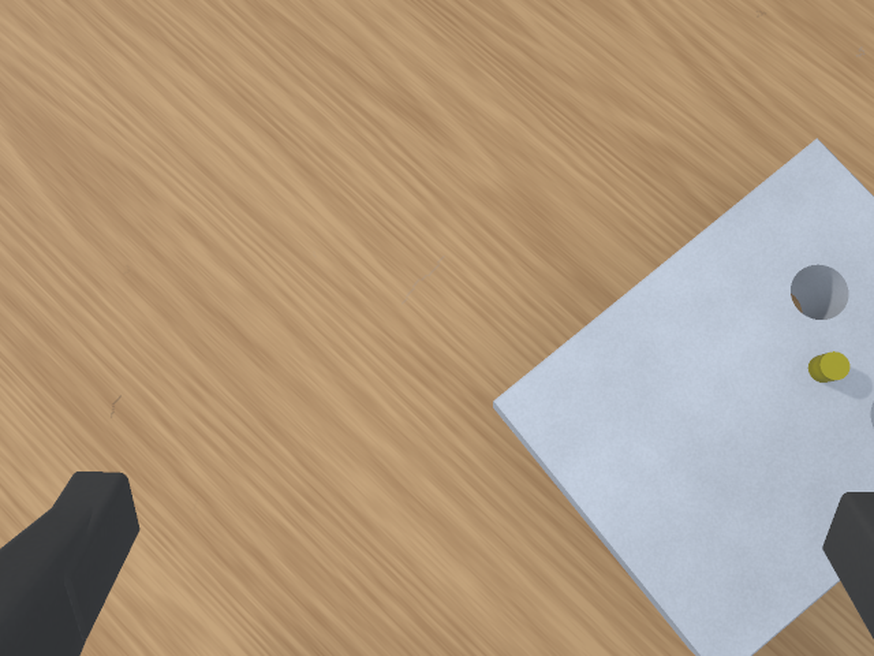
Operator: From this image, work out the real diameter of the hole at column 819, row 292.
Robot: 0.015 meters
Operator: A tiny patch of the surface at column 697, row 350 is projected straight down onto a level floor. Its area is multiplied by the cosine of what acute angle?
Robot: 0°
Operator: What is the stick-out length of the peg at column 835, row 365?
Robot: 0.008 meters
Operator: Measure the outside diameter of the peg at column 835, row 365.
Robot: 0.007 meters
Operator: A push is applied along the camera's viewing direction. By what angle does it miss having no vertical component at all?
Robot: 80°
